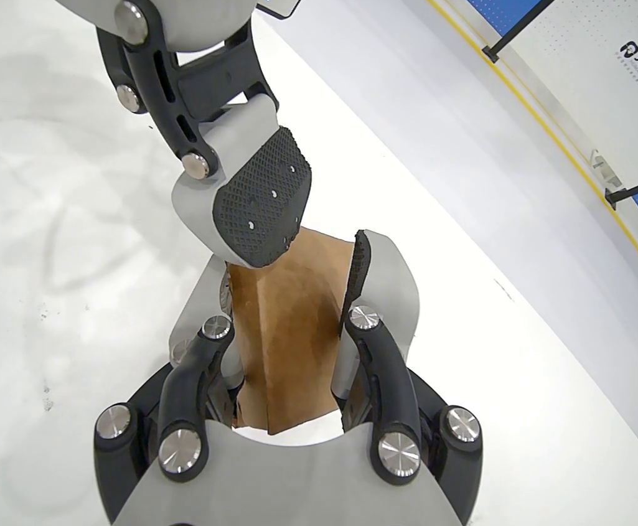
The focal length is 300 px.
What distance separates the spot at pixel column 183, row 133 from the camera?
About 7.8 cm.
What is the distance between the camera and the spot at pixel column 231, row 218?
About 9.5 cm.
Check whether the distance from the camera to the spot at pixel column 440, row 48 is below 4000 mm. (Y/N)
Y.
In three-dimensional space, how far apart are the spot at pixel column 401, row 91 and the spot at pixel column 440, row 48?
About 63.3 cm.
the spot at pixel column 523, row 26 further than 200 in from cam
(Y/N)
N.
